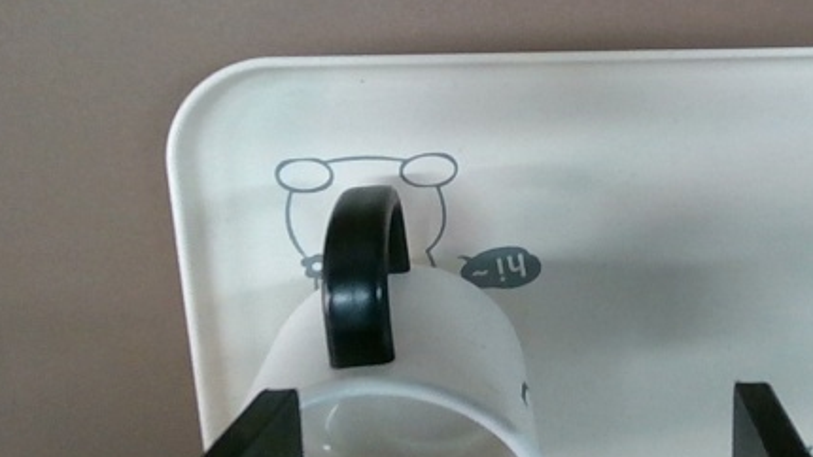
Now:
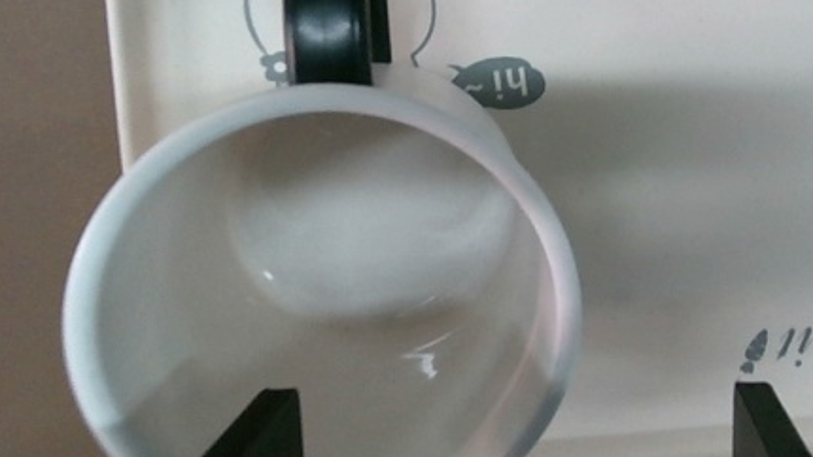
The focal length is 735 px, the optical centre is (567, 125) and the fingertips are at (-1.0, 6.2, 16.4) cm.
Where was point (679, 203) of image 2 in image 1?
[662, 354]
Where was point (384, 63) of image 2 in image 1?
[403, 273]
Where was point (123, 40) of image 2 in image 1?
[190, 260]
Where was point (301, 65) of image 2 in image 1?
[338, 333]
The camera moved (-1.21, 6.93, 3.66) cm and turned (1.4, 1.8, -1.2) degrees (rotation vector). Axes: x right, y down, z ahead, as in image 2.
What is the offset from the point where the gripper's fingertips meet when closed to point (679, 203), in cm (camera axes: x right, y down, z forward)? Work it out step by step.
In image 1: (662, 354)
Lens distortion: small
Without the rotation = (662, 354) rotated by (-1.4, -1.8, 1.2) degrees = (634, 375)
Shift in y = 375 − 203 = 172 px
Pixels from centre = 375 − 125 = 250 px
Depth = (focal length × move down − pixels from centre × move ahead) / shift = (735 × 6.93 − 250 × 3.66) / 172 = (5093.55 − 915) / 172 = 4178.55 / 172 = 24.3 cm
Right of the camera = (x − centre x) × depth / focal length = (679 − 567) × 24.3 / 735 = 3.7 cm
Down from the camera = (y − centre y) × depth / focal length = (203 − 125) × 24.3 / 735 = 2.6 cm
From the fingertips = (right, down, depth) − fingertips = (3.7, 2.6, 24.3) − (-1.0, 6.2, 16.4) = (4.7, -3.6, 7.9) cm
Between the fingers? no
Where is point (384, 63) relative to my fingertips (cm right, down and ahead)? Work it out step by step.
In image 1: (403, 273)
Lens distortion: small
Without the rotation = (403, 273) rotated by (-1.4, -1.8, 1.2) degrees = (374, 289)
Shift in y = 289 − 63 = 226 px
Pixels from centre = 289 − 125 = 164 px
Depth = (focal length × move down − pixels from centre × move ahead) / shift = (735 × 6.93 − 164 × 3.66) / 226 = (5093.55 − 600.24) / 226 = 4493.31 / 226 = 19.9 cm
Right of the camera = (x − centre x) × depth / focal length = (384 − 567) × 19.9 / 735 = -5.0 cm
Down from the camera = (y − centre y) × depth / focal length = (63 − 125) × 19.9 / 735 = -1.7 cm
From the fingertips = (right, down, depth) − fingertips = (-5.0, -1.7, 19.9) − (-1.0, 6.2, 16.4) = (-4.0, -7.9, 3.5) cm
Between the fingers? no
